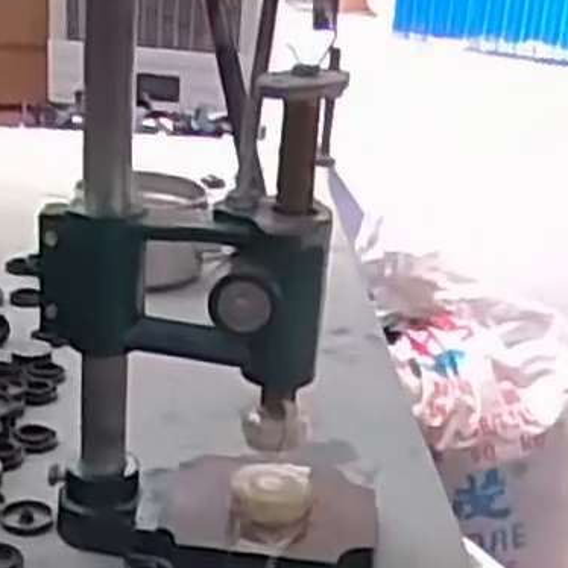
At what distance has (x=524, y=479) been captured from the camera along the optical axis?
5.112 ft

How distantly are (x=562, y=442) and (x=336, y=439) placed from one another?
0.82 metres

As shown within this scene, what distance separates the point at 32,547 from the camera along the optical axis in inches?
26.52

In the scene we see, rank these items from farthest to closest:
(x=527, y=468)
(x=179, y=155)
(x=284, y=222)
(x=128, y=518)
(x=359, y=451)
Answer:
(x=179, y=155)
(x=527, y=468)
(x=359, y=451)
(x=128, y=518)
(x=284, y=222)

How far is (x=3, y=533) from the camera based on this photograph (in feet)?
2.23

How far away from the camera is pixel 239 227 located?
614mm

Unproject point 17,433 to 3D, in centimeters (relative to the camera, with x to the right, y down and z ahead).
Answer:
(-19.3, 10.8, 80.3)

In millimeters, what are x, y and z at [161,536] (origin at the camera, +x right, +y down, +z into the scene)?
(-72, 150, 657)

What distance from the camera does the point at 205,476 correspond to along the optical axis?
2.346ft

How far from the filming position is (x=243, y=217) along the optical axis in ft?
2.00

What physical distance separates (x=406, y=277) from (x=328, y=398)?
0.77 metres

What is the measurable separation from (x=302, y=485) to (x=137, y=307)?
0.512ft

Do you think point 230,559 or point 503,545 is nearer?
point 230,559

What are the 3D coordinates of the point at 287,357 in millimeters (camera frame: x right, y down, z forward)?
(2, 42, 641)

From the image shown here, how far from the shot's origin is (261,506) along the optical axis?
2.184 ft

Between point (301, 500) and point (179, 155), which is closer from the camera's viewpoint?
point (301, 500)

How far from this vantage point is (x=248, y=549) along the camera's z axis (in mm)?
641

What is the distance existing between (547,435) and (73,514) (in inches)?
39.44

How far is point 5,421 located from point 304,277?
1.033 feet

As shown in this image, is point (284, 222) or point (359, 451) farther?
point (359, 451)

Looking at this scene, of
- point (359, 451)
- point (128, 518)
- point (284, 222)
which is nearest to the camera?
point (284, 222)

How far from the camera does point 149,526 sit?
2.185ft

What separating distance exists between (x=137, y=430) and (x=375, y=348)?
262mm
